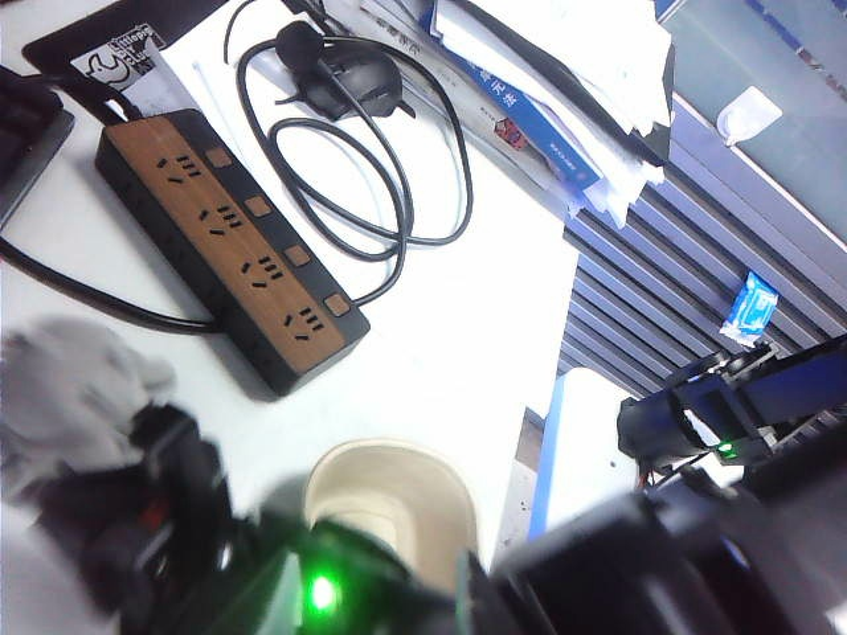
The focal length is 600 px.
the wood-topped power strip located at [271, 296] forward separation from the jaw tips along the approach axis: 0.264m
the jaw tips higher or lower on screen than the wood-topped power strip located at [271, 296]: lower
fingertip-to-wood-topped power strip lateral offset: left 0.093m
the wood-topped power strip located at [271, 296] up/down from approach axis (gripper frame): down 0.088m
